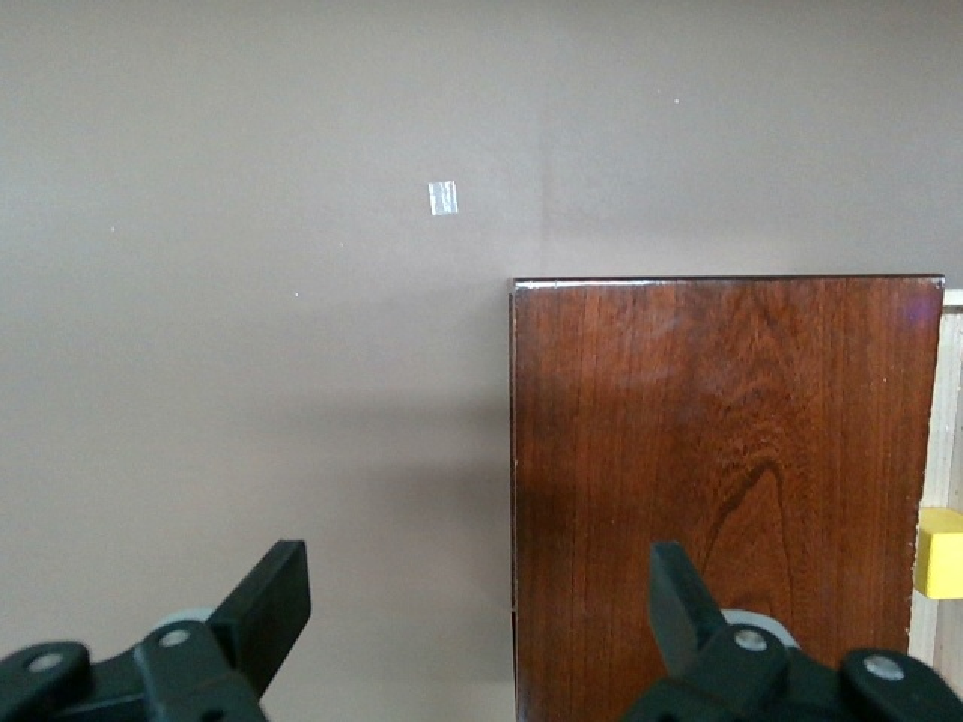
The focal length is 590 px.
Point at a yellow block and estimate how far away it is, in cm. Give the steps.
Pixel: (941, 525)
Endpoints: (938, 509), (938, 597)
Apparent size = 597 - 509 = 88 px
Physical size ≈ 6.7 cm
Distance = focal length × physical size / apparent size = 590 × 6.7 / 88 = 44.9 cm
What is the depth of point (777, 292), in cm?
34.3
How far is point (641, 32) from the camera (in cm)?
51.2
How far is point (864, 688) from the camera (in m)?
0.091
